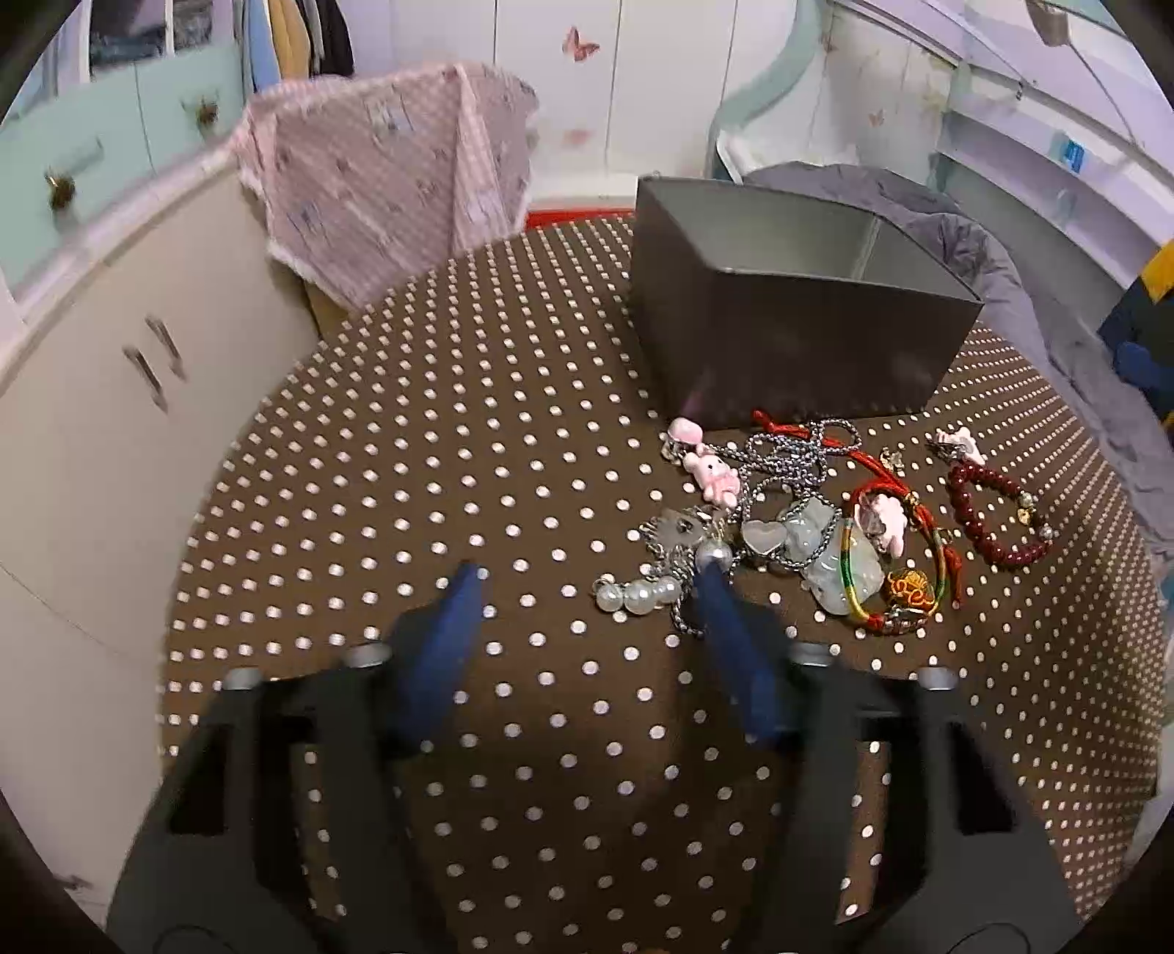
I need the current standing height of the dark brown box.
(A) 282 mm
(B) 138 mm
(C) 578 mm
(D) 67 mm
(D) 67 mm
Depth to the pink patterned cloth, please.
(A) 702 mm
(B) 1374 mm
(A) 702 mm
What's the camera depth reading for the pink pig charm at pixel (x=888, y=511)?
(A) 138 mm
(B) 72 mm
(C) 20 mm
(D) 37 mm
(A) 138 mm
